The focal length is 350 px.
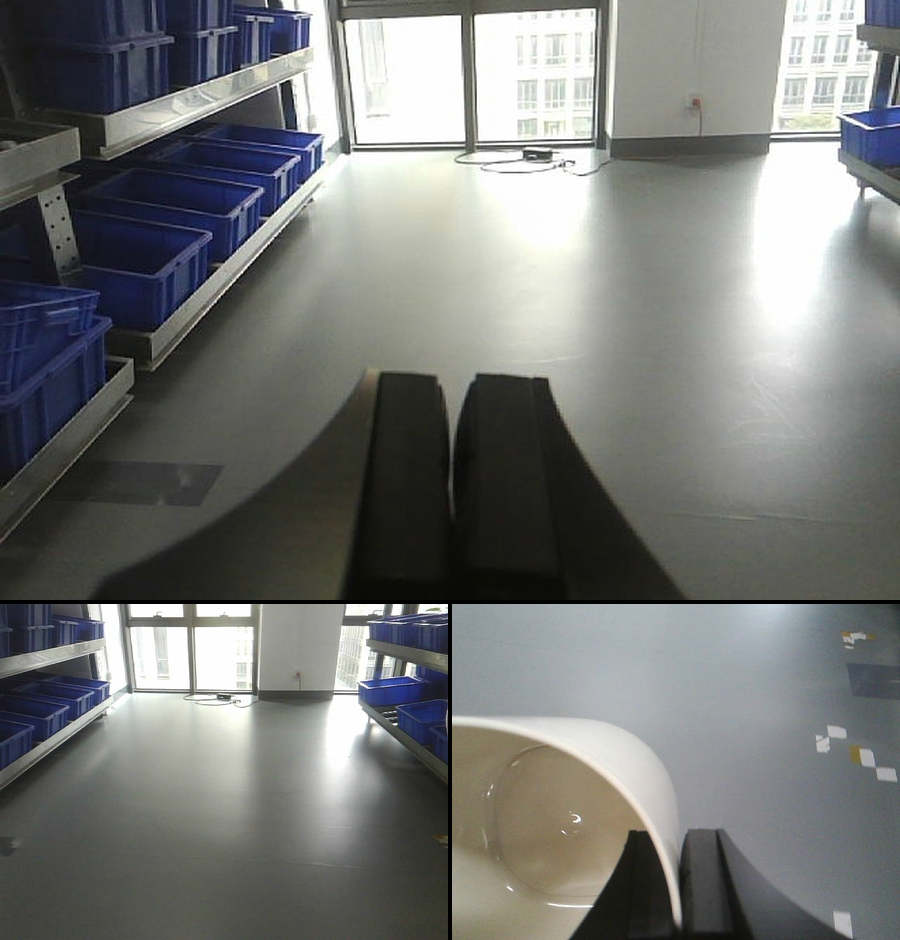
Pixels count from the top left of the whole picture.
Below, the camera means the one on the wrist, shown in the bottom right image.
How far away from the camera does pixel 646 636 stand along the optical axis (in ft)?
5.09

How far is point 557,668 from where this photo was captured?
1.41 m

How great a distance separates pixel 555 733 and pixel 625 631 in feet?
5.13

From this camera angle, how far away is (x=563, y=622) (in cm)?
154.9

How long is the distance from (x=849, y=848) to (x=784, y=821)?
235 mm

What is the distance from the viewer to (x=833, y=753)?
1.35 meters

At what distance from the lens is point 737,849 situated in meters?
0.11

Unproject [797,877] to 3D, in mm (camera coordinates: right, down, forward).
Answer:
(397, 383, 1135)

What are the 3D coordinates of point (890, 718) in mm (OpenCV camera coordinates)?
(910, -178, 1478)

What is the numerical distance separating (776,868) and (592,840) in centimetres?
107.1

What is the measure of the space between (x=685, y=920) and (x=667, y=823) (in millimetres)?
35

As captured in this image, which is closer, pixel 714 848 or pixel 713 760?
pixel 714 848

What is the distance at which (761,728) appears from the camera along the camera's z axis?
1393 mm

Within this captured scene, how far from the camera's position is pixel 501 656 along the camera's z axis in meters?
1.44

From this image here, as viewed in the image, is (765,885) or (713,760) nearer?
(765,885)

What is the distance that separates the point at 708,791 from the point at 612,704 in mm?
534

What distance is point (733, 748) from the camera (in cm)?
131.1

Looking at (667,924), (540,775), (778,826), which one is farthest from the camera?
(778,826)

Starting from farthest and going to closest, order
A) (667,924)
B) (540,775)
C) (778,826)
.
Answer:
(778,826), (540,775), (667,924)

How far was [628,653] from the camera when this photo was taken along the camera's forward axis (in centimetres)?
149.5

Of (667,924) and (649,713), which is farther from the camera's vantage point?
(649,713)

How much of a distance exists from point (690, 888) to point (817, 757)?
1374 millimetres

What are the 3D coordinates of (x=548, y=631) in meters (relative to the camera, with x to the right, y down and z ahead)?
(-0.548, -0.562, 1.511)
